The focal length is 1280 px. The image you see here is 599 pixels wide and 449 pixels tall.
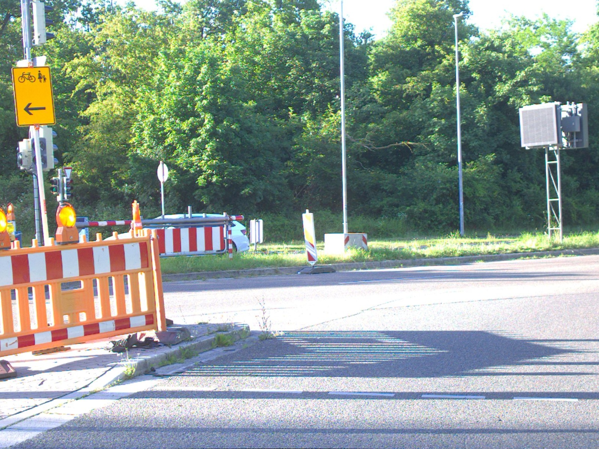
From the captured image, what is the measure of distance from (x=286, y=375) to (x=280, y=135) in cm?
4605

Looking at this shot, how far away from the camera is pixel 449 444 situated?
8116 millimetres

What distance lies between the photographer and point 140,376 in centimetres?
1070

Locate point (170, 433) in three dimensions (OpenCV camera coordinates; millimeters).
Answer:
(-845, 1355, 8380)

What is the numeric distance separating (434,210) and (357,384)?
162ft

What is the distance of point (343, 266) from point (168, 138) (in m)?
29.6

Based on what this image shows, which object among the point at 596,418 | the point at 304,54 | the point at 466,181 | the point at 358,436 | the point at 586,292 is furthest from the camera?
the point at 304,54

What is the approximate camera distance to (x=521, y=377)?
36.1ft

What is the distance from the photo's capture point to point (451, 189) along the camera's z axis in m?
59.8

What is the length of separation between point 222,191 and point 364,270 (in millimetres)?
28213

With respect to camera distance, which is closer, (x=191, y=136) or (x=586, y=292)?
(x=586, y=292)

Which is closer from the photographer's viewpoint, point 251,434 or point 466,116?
point 251,434

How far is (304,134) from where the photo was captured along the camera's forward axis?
225 feet

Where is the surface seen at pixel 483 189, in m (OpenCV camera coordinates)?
(8.59, -1.62, 60.20)

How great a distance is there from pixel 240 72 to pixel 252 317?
39.9 m

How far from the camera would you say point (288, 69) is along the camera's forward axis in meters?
67.7

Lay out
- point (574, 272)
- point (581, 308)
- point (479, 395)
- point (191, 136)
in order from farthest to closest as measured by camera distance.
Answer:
point (191, 136), point (574, 272), point (581, 308), point (479, 395)

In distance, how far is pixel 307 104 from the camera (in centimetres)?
6999

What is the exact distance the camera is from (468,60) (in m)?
67.4

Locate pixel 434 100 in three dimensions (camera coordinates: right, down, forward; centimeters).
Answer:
(669, -610, 6362)

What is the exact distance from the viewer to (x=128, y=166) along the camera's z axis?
59.8m

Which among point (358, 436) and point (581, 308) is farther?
point (581, 308)

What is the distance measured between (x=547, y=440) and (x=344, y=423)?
1.38 metres
